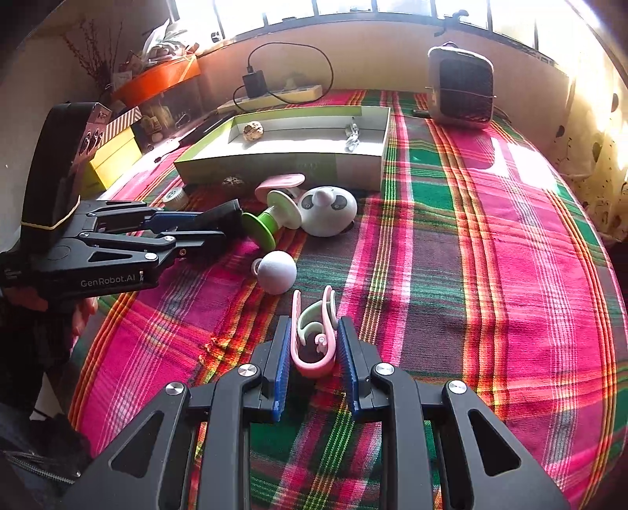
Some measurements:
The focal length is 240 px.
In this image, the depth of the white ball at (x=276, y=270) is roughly 0.14 m.
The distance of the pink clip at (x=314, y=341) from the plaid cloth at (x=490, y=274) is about 0.13 m.
